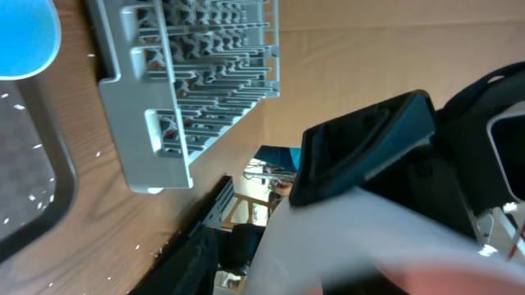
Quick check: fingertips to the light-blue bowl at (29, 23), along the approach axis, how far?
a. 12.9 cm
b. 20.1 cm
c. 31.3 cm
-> a
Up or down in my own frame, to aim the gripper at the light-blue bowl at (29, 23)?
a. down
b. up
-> b
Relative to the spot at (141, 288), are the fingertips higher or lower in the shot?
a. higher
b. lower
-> a
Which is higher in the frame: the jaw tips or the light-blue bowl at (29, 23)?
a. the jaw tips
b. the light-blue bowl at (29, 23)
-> b
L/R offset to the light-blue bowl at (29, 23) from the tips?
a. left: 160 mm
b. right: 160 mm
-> a
